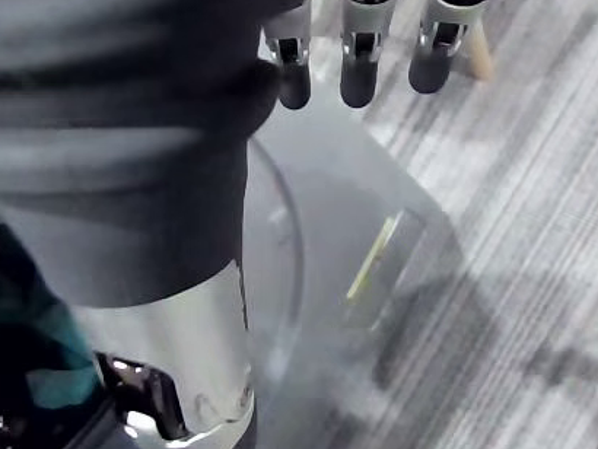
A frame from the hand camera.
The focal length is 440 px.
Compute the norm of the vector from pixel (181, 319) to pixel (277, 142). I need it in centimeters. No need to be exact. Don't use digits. twenty-six centimetres
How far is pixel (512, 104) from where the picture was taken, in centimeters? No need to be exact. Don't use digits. fifty-four centimetres
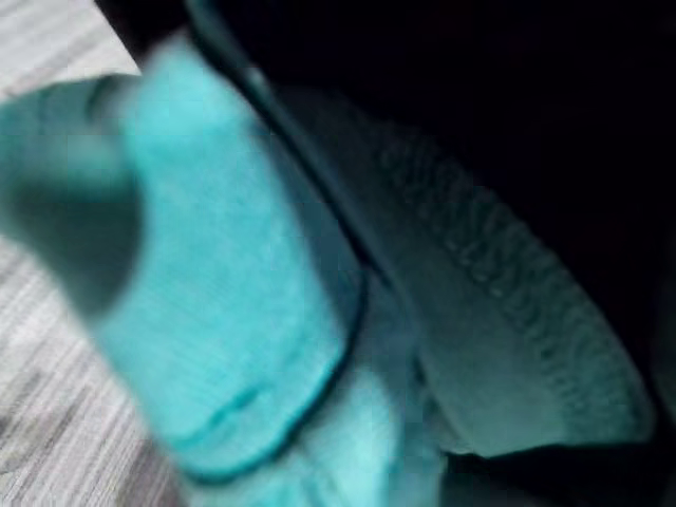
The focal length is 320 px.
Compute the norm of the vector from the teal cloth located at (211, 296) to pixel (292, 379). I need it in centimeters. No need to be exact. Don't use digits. two centimetres
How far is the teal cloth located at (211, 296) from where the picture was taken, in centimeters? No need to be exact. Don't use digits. six centimetres
